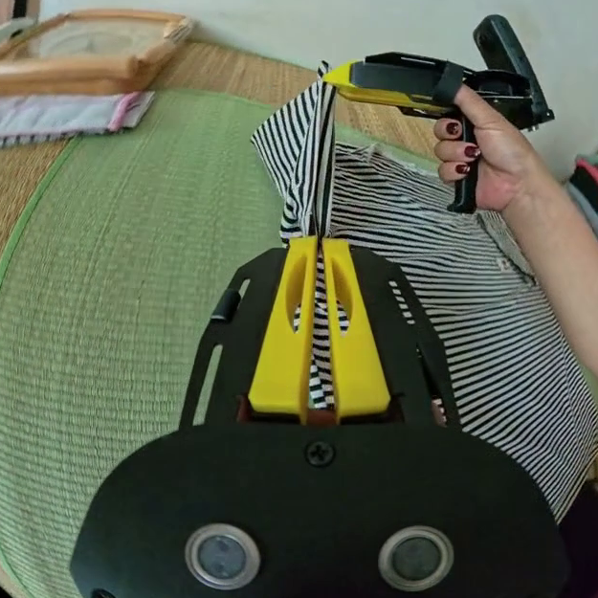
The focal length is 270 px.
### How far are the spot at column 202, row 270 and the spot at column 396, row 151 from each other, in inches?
20.2 in or so.

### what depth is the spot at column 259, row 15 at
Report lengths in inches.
Roughly 16.9 in from the viewpoint.

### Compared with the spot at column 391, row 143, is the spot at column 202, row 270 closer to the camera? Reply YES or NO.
YES

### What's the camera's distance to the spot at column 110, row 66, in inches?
Close to 9.5 in.

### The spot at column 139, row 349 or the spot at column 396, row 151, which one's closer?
The spot at column 139, row 349 is nearer.

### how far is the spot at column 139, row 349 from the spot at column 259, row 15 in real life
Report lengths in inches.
About 30.7 in apart.

